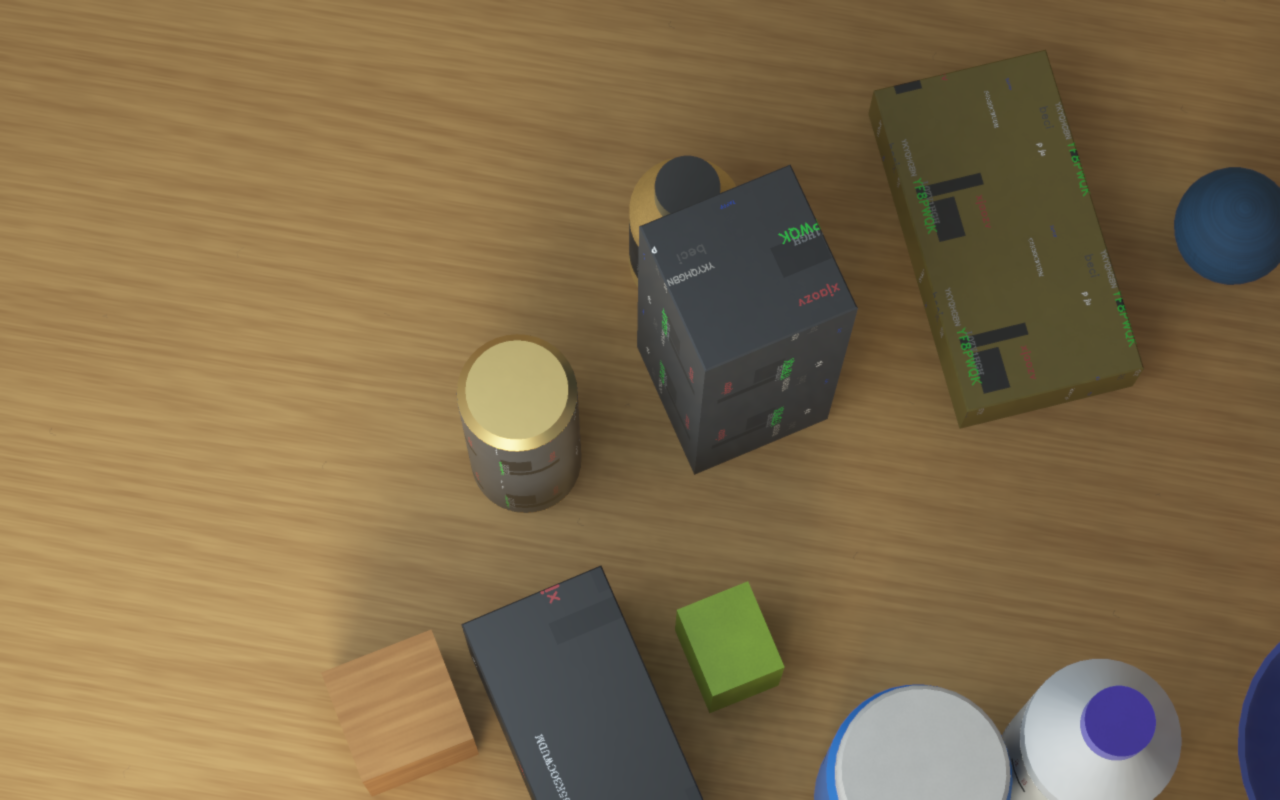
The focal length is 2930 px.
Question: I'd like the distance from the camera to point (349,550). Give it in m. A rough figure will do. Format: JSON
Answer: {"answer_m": 1.4}

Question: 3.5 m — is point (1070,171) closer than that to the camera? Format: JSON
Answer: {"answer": true}

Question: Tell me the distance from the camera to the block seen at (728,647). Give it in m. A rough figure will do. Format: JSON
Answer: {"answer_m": 1.3}

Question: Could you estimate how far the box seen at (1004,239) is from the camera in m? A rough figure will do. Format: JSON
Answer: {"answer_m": 1.4}

